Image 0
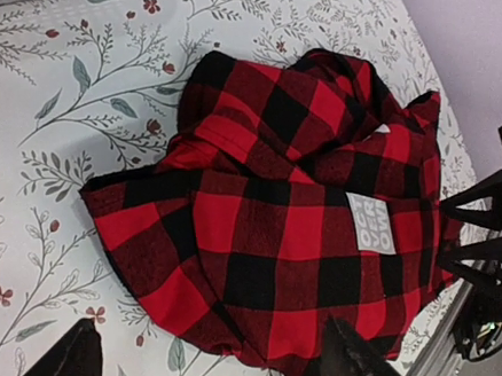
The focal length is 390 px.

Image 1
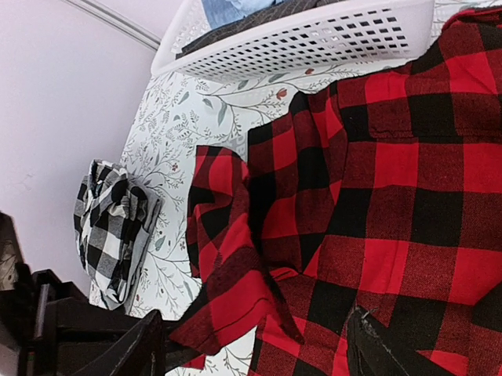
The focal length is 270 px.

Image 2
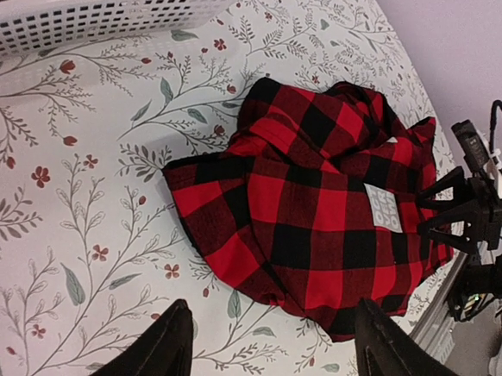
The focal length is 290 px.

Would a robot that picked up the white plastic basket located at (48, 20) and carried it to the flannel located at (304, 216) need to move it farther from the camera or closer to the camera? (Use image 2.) farther
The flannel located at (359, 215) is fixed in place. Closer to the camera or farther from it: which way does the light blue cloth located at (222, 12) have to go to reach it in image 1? closer
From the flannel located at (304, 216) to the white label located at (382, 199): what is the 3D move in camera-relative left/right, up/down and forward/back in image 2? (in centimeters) right 9.6, up 0.7 and forward 5.5
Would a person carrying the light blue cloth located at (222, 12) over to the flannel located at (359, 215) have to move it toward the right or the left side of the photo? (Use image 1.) right
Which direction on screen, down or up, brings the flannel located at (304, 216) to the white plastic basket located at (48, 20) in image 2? up
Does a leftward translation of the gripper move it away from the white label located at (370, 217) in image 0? yes
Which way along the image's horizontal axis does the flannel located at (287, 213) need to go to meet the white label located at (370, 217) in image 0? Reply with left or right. right
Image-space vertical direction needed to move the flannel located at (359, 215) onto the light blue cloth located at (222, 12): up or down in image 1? up
